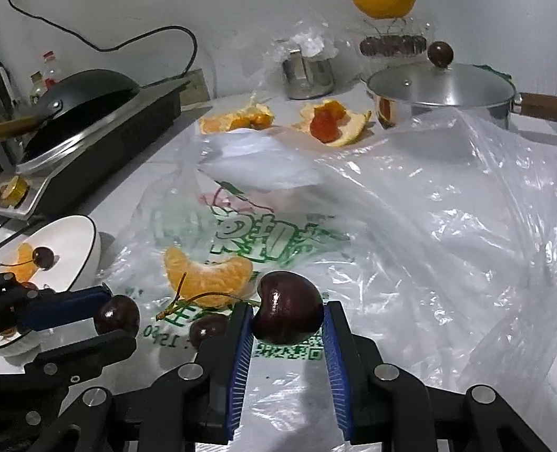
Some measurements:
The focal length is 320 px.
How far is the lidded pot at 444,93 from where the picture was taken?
Around 27.0 centimetres

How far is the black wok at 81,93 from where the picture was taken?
Around 49.0 centimetres

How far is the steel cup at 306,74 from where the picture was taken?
Around 48.3 centimetres

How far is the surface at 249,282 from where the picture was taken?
Around 21.7 centimetres

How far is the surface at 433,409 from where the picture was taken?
Around 6.4 centimetres

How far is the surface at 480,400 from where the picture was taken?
Around 5.9 centimetres

